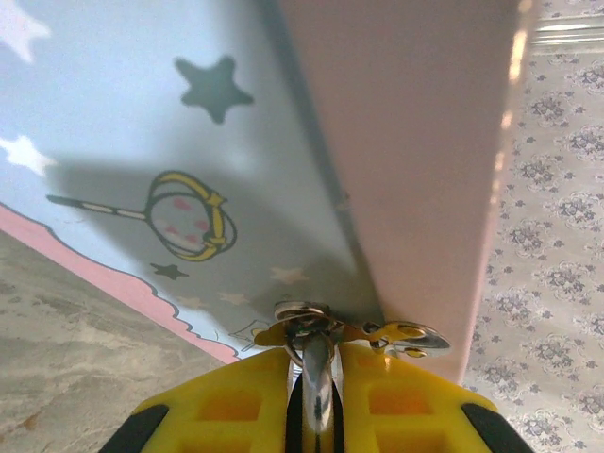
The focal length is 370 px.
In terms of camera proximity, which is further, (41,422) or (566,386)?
(566,386)

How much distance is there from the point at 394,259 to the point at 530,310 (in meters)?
0.64

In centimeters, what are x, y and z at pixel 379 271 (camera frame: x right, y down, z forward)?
(1.3, 0.8, 6.8)

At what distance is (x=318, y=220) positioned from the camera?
0.204 feet

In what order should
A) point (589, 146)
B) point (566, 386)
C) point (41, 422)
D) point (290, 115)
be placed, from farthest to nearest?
1. point (589, 146)
2. point (566, 386)
3. point (41, 422)
4. point (290, 115)

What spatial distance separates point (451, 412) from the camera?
61 mm

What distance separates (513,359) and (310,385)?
642 millimetres

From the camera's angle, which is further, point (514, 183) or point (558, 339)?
point (514, 183)

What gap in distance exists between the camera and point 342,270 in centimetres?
7.0

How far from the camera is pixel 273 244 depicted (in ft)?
0.23

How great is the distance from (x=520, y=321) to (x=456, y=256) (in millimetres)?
636

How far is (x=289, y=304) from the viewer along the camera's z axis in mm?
84

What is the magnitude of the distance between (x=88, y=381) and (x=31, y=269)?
43 mm

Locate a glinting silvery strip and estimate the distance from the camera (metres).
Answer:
(318, 373), 0.067 metres

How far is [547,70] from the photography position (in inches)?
25.47

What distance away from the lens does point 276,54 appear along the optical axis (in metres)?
0.04

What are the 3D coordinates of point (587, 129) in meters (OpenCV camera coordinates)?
(0.465, -0.161, 0.606)

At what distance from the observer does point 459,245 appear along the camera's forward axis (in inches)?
2.39
